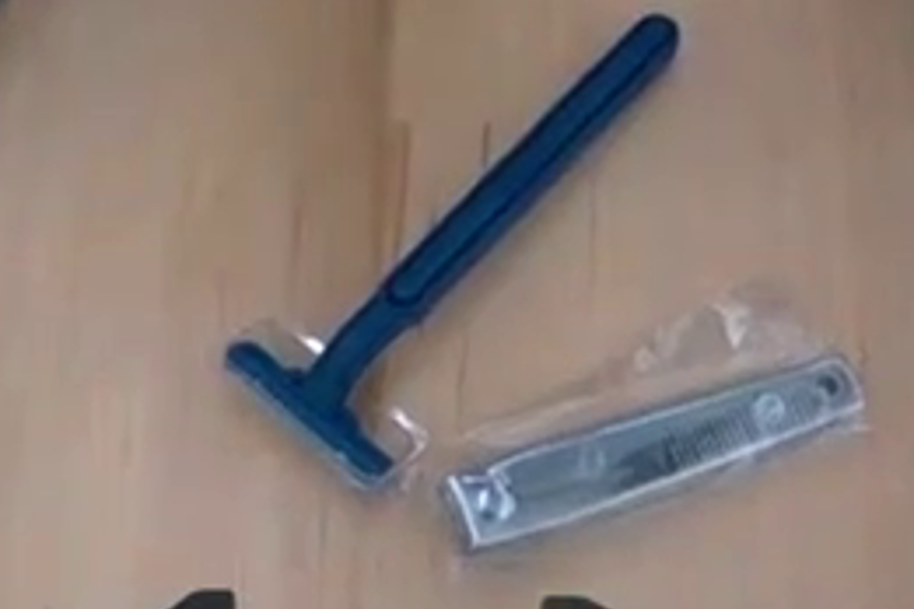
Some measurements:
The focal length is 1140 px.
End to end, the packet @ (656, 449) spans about 8.1 cm.
